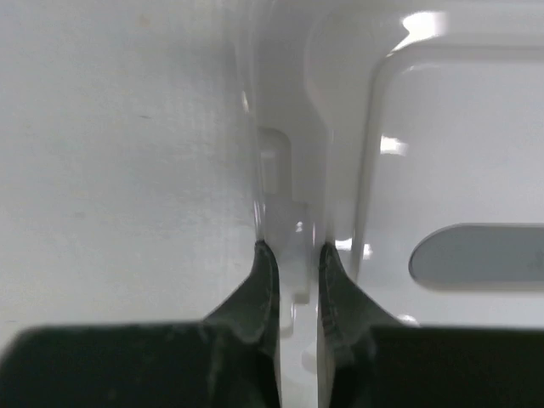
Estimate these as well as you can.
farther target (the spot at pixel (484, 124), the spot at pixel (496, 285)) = spot at pixel (496, 285)
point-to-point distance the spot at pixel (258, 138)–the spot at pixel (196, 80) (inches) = 1
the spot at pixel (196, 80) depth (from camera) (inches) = 5
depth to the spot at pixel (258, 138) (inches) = 5
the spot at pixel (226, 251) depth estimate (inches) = 7
